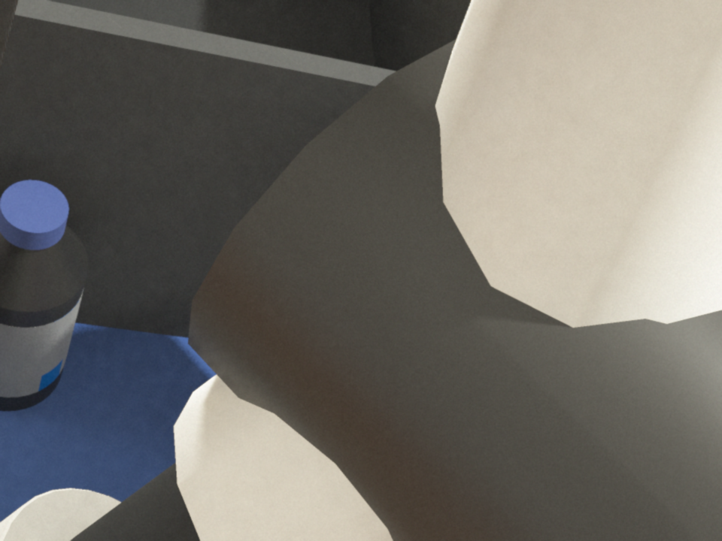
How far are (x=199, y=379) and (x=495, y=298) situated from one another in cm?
47.6

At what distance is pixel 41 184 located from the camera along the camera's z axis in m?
0.57

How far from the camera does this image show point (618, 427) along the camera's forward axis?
0.23 m

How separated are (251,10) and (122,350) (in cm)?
30.2

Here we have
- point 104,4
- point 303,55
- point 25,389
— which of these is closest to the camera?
point 303,55

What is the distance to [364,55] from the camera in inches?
34.99

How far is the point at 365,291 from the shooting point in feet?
0.79

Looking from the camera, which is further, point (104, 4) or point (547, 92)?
point (104, 4)

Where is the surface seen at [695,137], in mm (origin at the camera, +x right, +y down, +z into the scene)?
(58, -23, 217)

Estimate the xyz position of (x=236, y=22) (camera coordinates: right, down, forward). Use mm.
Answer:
(-87, -173, 867)

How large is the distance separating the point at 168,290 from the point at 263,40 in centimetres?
26.3

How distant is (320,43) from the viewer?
88.2 cm

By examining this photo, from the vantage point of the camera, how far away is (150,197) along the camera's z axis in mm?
605

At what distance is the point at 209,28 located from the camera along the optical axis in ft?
2.80

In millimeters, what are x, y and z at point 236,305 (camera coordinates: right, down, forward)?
(-26, 7, 257)

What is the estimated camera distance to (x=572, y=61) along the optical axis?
0.717ft

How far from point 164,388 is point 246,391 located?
16.56 inches

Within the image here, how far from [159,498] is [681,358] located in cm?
13.3

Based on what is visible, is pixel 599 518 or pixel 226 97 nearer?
pixel 599 518

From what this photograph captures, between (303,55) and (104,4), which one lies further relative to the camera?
(104,4)

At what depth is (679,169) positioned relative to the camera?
22.0 centimetres

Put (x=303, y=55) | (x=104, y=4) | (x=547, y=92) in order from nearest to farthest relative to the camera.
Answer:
(x=547, y=92) → (x=303, y=55) → (x=104, y=4)

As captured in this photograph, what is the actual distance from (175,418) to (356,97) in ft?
0.72
